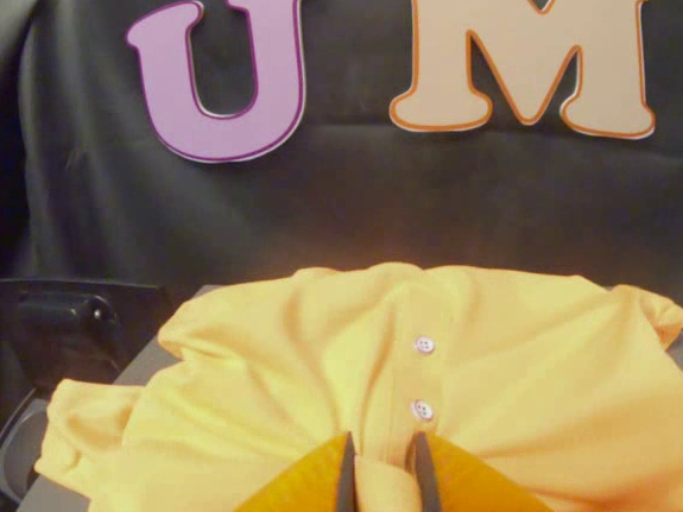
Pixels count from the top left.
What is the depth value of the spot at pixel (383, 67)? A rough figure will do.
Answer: Depth: 39 centimetres.
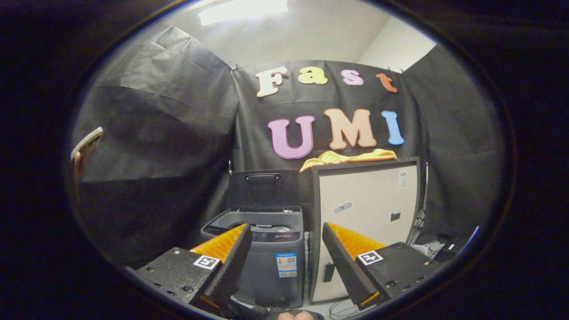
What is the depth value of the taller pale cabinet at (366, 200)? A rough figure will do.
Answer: Depth: 34 centimetres.
